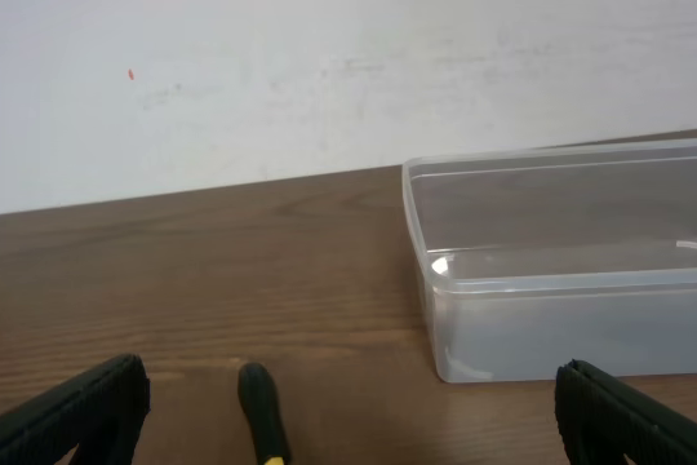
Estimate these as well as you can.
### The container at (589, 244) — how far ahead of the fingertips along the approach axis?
The approach depth from the fingertips to the container at (589, 244) is about 293 millimetres.

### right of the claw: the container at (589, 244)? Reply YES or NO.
YES

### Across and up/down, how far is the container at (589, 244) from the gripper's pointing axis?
The sideways and vertical offset from the gripper's axis to the container at (589, 244) is 233 millimetres right and 118 millimetres down.

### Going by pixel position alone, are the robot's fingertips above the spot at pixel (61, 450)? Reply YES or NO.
YES.

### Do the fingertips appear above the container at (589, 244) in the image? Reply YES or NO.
NO.

